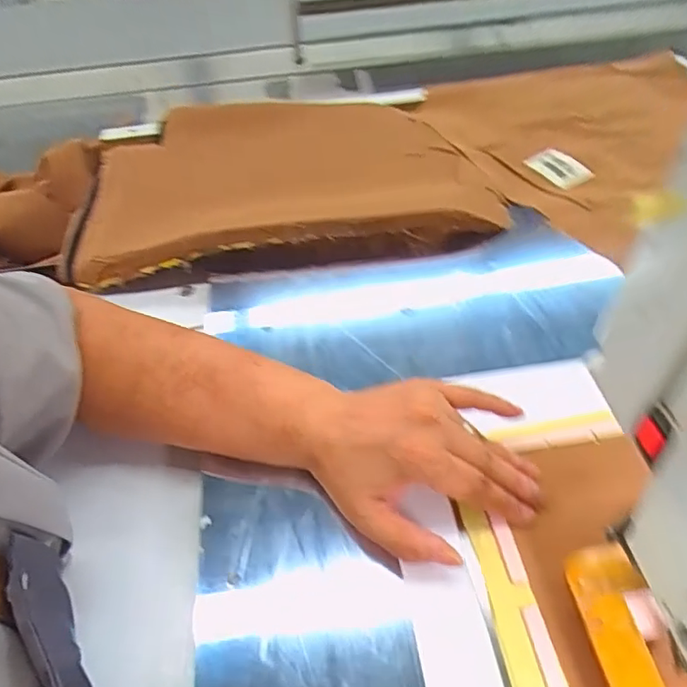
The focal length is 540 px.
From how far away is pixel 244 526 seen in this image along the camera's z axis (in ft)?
1.136

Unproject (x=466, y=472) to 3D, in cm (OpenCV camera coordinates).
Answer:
(7.2, 7.5, 31.8)

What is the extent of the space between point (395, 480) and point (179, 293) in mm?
311

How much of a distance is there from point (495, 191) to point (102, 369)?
0.429m

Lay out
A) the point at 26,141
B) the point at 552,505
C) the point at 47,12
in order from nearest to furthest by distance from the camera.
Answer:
the point at 552,505 < the point at 26,141 < the point at 47,12

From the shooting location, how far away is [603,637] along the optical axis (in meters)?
0.277

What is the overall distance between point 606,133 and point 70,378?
2.090ft

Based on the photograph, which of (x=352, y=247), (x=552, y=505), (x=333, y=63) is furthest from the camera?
(x=333, y=63)

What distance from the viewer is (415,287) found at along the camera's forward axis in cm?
54.0

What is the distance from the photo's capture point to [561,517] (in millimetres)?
338

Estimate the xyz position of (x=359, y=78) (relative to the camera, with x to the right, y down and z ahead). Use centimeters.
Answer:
(2.8, -47.2, 97.6)

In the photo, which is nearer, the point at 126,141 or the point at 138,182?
the point at 138,182

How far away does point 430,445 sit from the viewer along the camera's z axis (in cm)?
30.9

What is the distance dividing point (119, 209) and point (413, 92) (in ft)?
1.360

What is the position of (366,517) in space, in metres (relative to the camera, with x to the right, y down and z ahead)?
(0.014, 0.103, 0.321)

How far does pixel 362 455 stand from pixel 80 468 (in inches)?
8.74

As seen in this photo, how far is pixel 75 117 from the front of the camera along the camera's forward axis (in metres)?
0.872

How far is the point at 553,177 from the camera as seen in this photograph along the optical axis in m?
0.609

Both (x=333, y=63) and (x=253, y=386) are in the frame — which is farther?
(x=333, y=63)

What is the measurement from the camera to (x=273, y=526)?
34.5 cm

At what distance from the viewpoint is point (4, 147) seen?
2.792 ft

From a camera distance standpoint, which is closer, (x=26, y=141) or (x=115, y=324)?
(x=115, y=324)

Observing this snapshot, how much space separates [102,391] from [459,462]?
0.791ft
